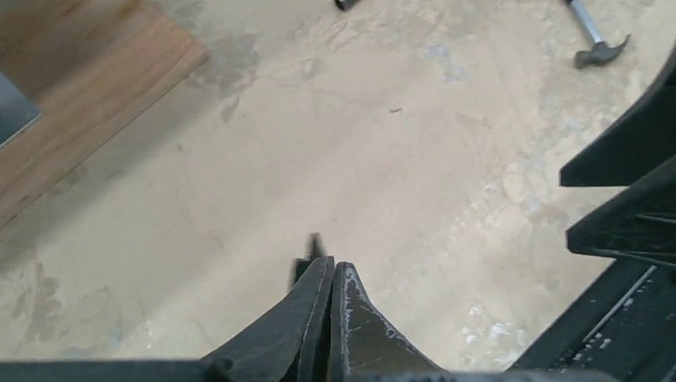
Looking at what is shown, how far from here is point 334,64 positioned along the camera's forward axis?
1.757ft

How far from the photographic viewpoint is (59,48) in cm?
54.8

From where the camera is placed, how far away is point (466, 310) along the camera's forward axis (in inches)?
16.96

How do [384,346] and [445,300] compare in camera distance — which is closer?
[384,346]

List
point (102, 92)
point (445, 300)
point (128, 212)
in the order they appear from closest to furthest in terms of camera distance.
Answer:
point (445, 300)
point (128, 212)
point (102, 92)

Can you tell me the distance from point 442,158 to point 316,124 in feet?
0.45

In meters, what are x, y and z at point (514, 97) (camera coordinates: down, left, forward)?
(-0.101, -0.190, 0.508)

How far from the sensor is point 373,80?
1.724 feet

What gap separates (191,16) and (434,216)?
1.198ft

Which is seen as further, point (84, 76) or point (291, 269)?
point (84, 76)

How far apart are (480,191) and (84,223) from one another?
1.280ft

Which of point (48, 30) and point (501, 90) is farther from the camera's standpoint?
point (48, 30)

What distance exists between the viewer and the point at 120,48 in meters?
0.54

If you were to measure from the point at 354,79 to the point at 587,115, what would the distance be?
250 mm

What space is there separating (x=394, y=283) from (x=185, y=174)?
23.6 centimetres

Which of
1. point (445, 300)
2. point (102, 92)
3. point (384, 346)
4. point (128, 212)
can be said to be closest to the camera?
point (384, 346)

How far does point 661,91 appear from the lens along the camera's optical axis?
10.55 inches

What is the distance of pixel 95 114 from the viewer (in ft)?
1.69

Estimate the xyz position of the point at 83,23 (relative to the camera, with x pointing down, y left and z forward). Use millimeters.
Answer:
(-191, 289, 560)

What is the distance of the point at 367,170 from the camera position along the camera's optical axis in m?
0.49

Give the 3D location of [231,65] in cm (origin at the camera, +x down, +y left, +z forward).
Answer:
(-13.9, 11.8, 54.2)

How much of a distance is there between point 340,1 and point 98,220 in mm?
349

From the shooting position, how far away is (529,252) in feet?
1.46
